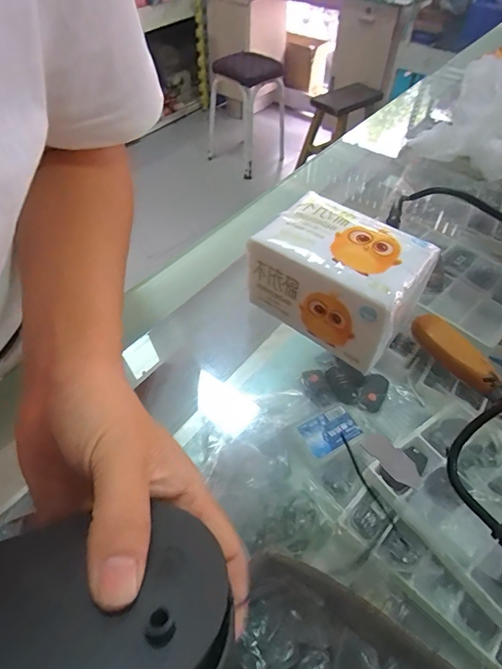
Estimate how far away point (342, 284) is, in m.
0.283
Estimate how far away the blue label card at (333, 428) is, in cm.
58.3
